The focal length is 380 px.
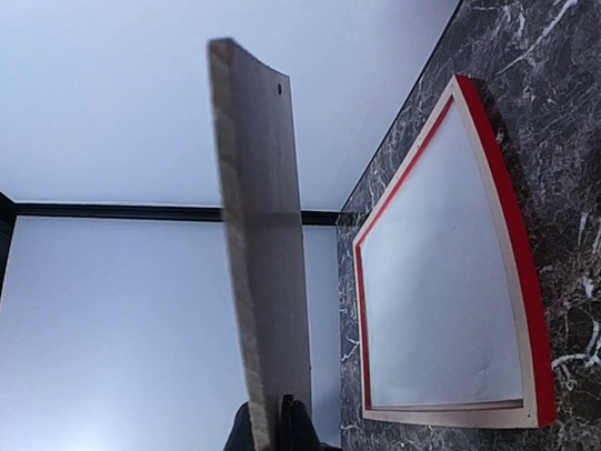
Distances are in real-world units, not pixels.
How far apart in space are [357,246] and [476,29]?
462 millimetres

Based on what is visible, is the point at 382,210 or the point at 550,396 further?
the point at 382,210

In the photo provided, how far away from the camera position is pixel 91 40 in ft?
1.41

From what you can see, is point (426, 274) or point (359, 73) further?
point (359, 73)

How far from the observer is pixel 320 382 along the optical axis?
2.811 feet

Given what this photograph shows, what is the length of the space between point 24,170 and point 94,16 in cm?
55.1

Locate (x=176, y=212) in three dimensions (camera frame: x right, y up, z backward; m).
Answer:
(-0.330, 0.034, -0.973)

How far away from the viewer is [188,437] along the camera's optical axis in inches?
30.98

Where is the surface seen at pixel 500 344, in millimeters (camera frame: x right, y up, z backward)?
(174, -102, -289)

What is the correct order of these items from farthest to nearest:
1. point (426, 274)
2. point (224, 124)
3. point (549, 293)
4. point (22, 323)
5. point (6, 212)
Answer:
point (6, 212), point (22, 323), point (426, 274), point (549, 293), point (224, 124)

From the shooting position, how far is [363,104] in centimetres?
59.3

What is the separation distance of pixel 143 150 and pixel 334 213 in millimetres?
515

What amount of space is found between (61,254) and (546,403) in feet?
3.53

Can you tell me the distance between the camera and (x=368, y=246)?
0.68 meters

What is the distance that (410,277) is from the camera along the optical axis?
19.58 inches

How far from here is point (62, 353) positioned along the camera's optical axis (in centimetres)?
80.4

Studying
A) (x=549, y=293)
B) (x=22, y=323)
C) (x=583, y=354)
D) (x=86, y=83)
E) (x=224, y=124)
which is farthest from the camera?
(x=22, y=323)

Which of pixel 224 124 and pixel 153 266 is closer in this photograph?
pixel 224 124

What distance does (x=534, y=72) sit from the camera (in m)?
0.26

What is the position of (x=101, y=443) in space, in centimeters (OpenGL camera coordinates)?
(-48.0, -54.3, -74.2)

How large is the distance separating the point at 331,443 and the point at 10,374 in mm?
852

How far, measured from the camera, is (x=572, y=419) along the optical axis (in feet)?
0.65

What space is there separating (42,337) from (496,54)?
1096 mm
